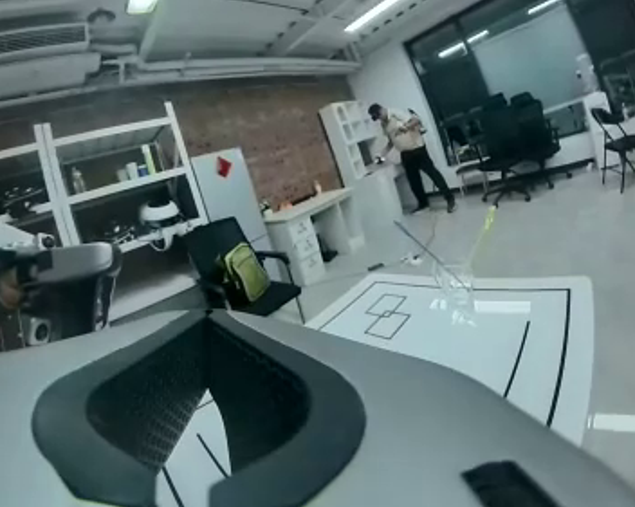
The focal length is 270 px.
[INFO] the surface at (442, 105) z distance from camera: 4.16 m
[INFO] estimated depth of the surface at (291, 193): 3.56 m
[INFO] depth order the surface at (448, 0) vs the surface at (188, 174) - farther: the surface at (448, 0)
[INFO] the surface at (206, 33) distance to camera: 2.09 m
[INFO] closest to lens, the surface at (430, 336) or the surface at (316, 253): the surface at (430, 336)
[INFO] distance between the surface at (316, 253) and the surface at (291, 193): 0.96 m
